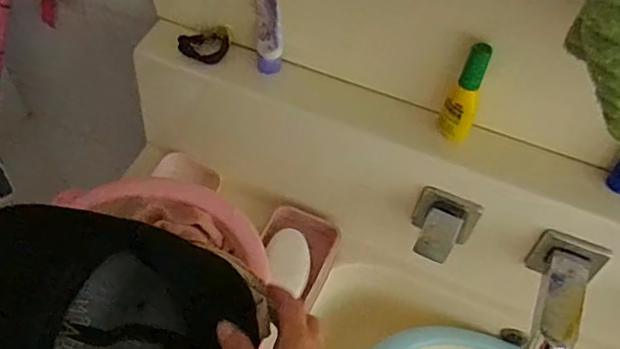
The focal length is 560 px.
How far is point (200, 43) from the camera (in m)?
0.592
